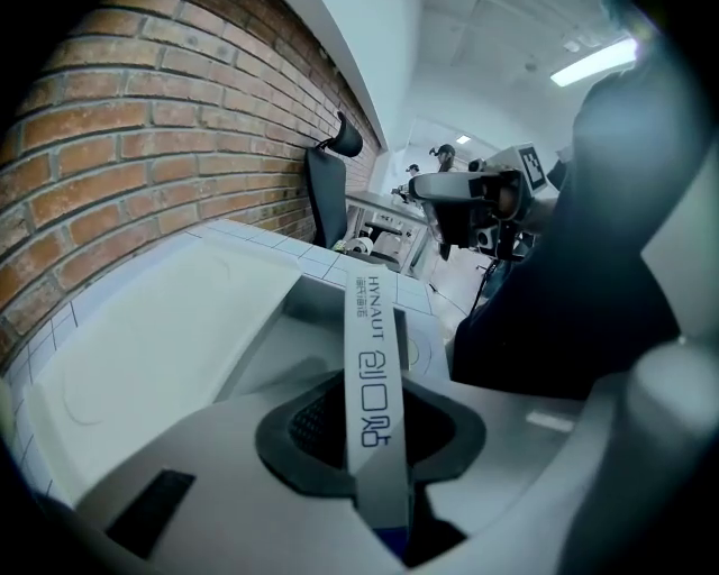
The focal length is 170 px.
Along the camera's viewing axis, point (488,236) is 0.177 m out.
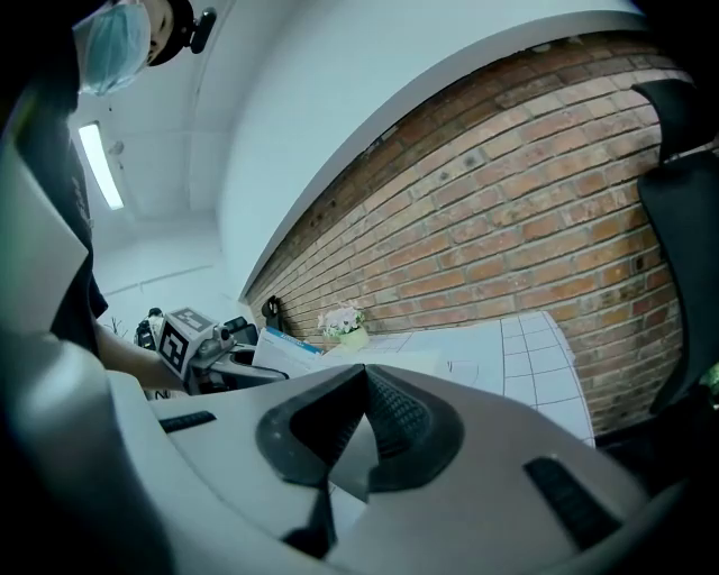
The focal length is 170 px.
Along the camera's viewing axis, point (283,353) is 0.207 m out.
